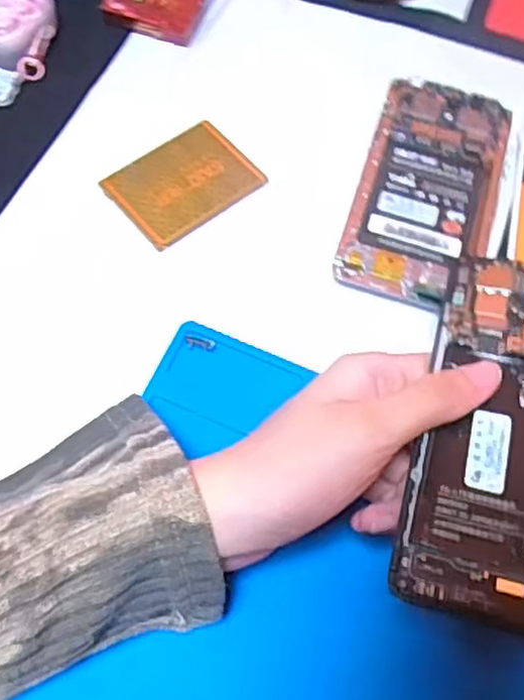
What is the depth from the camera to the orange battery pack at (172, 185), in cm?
37.3
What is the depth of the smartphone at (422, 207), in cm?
36.6
